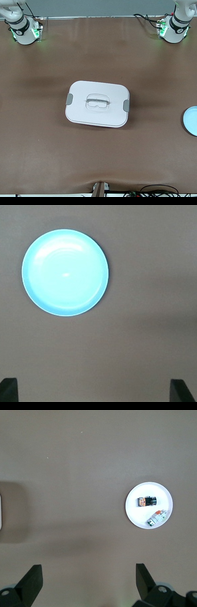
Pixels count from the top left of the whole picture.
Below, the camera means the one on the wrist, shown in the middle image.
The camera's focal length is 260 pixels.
Question: How wide is the empty light-blue plate at (66,272) from the gripper's point of view? Round it. Say it as you would aloud.
Answer: Nineteen centimetres

Question: Say the depth of the empty light-blue plate at (66,272). Round it. Say it as you would aloud.
Answer: Fifty-seven centimetres

